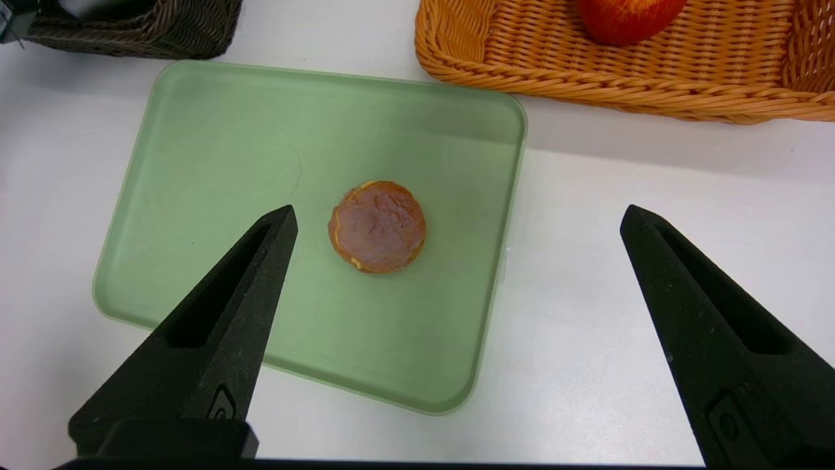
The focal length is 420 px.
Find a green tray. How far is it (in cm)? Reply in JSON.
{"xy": [262, 139], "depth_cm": 41.2}
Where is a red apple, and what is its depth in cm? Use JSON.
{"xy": [622, 21], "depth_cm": 29.5}
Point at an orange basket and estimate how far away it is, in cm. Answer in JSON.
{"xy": [738, 64], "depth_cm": 32.0}
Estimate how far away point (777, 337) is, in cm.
7.6
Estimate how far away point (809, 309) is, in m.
0.295
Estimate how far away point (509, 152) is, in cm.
35.9
